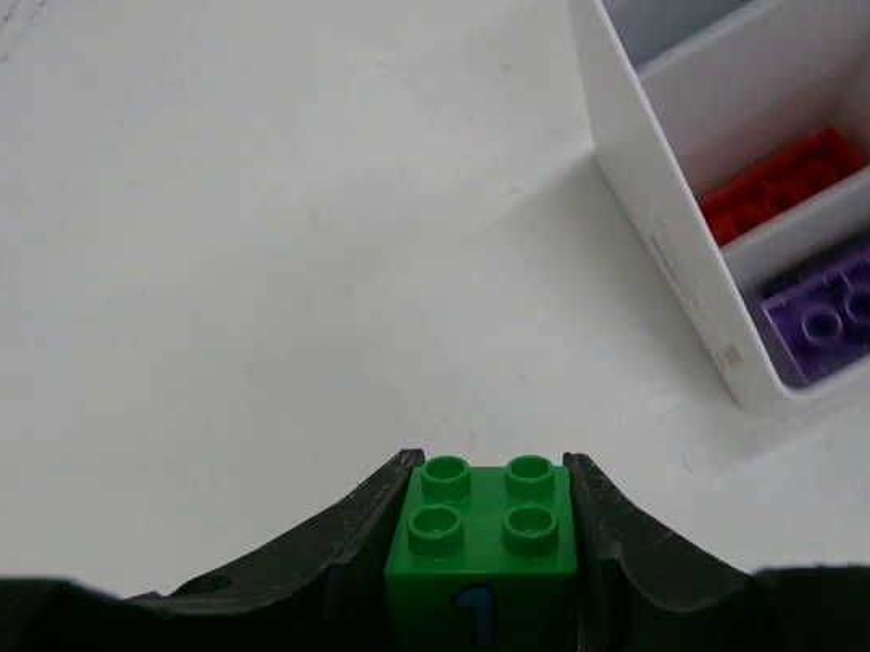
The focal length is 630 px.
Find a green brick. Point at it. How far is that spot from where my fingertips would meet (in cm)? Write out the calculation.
Where the fingertips would meet: pixel (491, 465), depth ≈ 14.9 cm
Green brick: pixel (481, 568), depth ≈ 10.0 cm
Forward = object depth − fingertip depth = 10.0 − 14.9 = -4.9 cm
Right of the fingertips ≈ 0.0 cm
Down from the fingertips ≈ 1.1 cm
Total distance = √(forward² + right² + down²) = √((-4.9)² + 0.0² + 1.1²) = 5.0 cm
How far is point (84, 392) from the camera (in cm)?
32.3
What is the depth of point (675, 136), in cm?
20.9
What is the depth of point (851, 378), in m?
0.19
